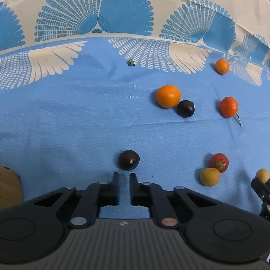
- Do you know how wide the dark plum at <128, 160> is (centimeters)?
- Around 2.6 cm across.
